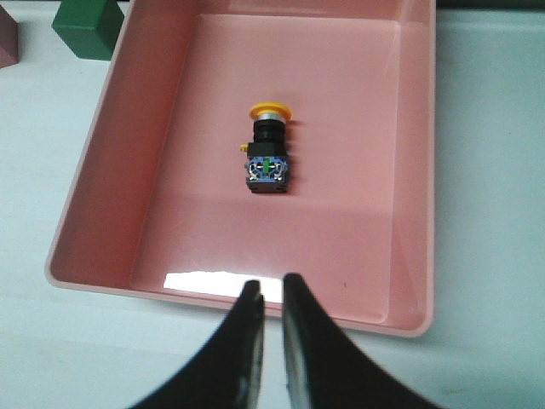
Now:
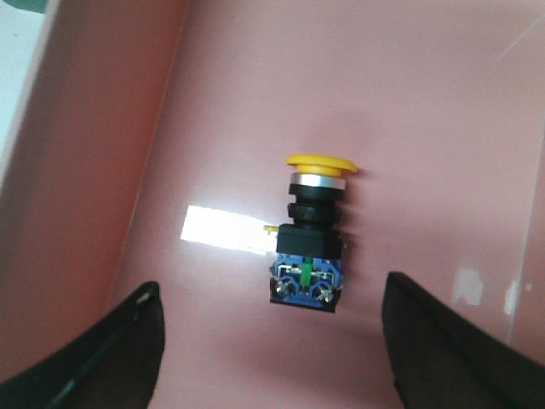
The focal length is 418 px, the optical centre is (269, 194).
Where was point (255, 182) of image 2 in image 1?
[234, 133]
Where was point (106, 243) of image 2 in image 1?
[144, 166]
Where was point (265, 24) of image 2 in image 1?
[235, 50]
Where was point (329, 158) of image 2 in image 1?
[274, 104]
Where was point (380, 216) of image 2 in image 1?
[310, 144]
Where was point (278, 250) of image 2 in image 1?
[248, 155]
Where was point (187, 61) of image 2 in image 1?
[190, 73]
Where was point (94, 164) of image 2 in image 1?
[141, 112]
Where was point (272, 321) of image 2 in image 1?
[249, 209]
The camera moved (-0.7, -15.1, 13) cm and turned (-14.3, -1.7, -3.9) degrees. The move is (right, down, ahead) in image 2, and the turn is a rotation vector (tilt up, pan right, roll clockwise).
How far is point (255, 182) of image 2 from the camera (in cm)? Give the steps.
Match in image 1: (234, 133)
Lens distortion: small
Corrected for the turn = (234, 133) rotated by (14.3, 1.7, 3.9) degrees = (253, 18)
Shift in y = 18 - 182 = -164 px
Pixels from centre = 18 - 194 = -176 px
Depth = (focal length × move down - pixels from centre × move ahead) / shift = (418 × (-15.1) - (-176) × 13) / (-164) = (-6311.8 - (-2288)) / (-164) = -4023.8 / (-164) = 24.5 cm
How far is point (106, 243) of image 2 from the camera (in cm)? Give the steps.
Match in image 1: (144, 166)
Lens distortion: small
Corrected for the turn = (144, 166) rotated by (14.3, 1.7, 3.9) degrees = (157, 49)
Shift in y = 49 - 243 = -194 px
Pixels from centre = 49 - 194 = -145 px
Depth = (focal length × move down - pixels from centre × move ahead) / shift = (418 × (-15.1) - (-145) × 13) / (-194) = (-6311.8 - (-1885)) / (-194) = -4426.8 / (-194) = 22.8 cm
